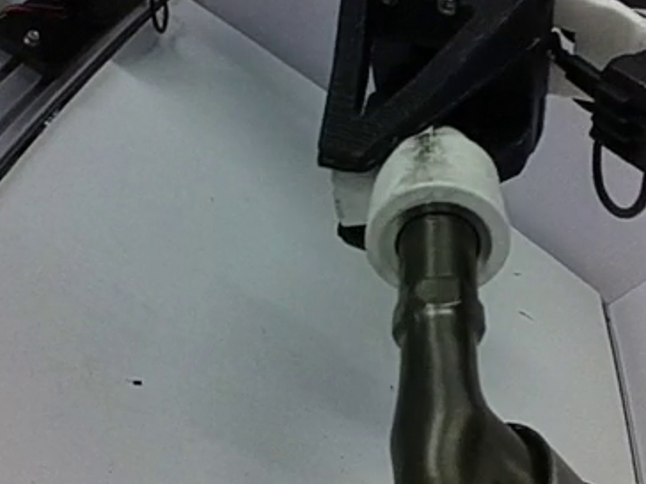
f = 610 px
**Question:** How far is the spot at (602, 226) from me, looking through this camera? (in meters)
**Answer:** Roughly 0.784 meters from the viewpoint.

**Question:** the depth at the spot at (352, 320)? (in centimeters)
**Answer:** Around 50.0 centimeters.

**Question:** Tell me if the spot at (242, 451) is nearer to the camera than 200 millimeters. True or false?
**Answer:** false

